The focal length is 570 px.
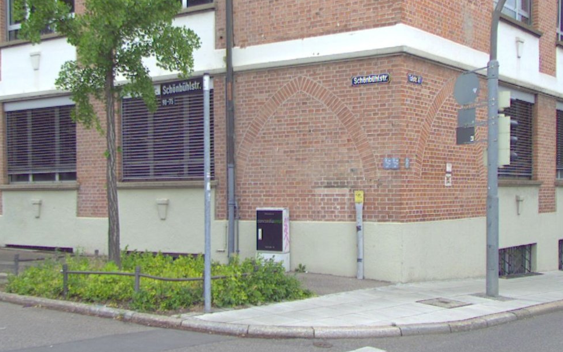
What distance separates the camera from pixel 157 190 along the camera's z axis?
12854 mm

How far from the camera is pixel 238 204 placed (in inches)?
476

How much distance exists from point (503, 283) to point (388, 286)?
3.19 metres

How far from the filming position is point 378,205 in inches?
436

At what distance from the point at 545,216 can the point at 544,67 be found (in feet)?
12.1

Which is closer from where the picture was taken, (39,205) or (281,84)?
(281,84)

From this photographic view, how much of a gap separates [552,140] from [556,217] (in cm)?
197

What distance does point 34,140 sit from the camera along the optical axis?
16561 mm

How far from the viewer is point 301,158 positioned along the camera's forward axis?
11.6 m

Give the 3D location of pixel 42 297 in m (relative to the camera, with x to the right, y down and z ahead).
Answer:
(-3.37, 1.65, 7.70)

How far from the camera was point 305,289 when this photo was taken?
894 cm

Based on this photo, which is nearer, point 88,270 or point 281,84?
point 88,270

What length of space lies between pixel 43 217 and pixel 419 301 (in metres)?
9.77

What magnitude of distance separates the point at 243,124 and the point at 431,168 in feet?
12.6

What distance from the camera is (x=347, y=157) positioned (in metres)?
11.3

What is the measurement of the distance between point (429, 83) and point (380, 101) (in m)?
1.20

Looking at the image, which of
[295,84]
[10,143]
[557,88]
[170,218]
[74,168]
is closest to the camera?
[295,84]

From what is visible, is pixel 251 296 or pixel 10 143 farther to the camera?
pixel 10 143

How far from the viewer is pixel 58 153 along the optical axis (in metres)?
17.5

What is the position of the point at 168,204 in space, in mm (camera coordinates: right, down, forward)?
(-2563, 614, 12683)

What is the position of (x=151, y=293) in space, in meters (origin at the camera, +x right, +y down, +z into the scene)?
(-1.73, 1.50, 7.44)

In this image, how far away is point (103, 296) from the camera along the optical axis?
7705mm

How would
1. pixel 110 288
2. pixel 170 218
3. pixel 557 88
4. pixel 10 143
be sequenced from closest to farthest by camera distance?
pixel 110 288, pixel 170 218, pixel 10 143, pixel 557 88
